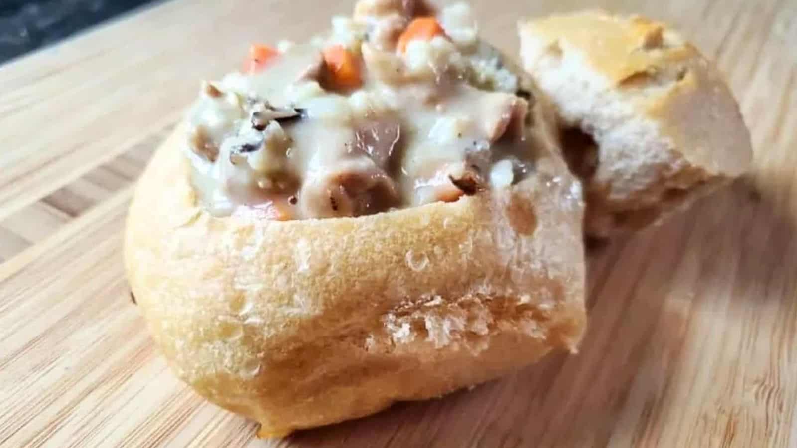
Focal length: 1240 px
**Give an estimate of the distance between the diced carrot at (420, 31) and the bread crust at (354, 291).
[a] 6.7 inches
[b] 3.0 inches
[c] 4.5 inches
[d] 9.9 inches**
b

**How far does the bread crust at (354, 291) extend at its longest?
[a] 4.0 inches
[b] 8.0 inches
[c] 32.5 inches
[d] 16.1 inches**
a

